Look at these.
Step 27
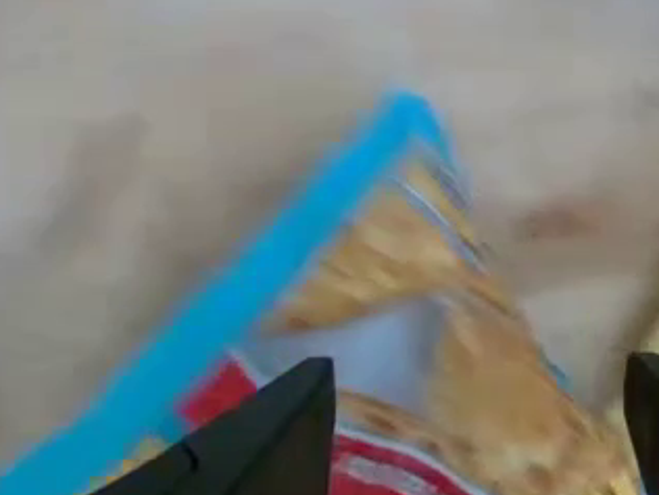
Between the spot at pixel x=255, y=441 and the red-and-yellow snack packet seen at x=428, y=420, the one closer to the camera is the spot at pixel x=255, y=441.
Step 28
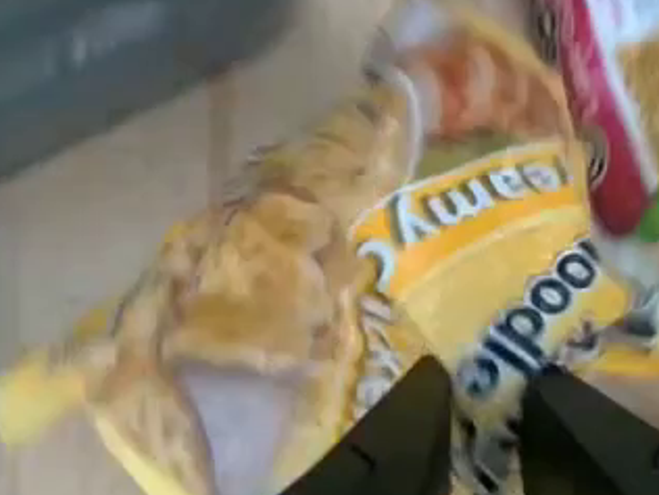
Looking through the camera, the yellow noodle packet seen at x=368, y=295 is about 10.7 cm away.
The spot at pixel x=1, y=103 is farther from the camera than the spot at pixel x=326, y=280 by 6.7 cm.
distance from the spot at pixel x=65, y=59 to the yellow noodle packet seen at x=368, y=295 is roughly 11.6 cm
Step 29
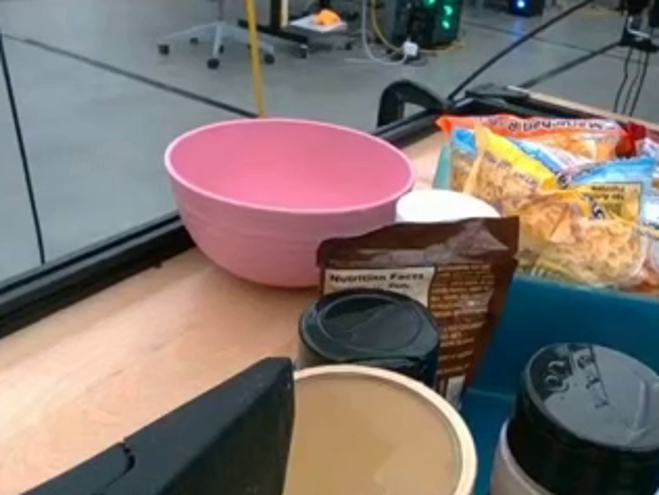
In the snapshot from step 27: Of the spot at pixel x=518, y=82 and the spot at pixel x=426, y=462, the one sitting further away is the spot at pixel x=518, y=82.
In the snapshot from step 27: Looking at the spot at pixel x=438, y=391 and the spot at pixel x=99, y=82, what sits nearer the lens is the spot at pixel x=438, y=391.
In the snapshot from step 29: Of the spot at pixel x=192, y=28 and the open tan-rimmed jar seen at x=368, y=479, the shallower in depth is the open tan-rimmed jar seen at x=368, y=479.
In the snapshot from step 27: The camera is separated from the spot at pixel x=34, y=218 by 15.2 cm.
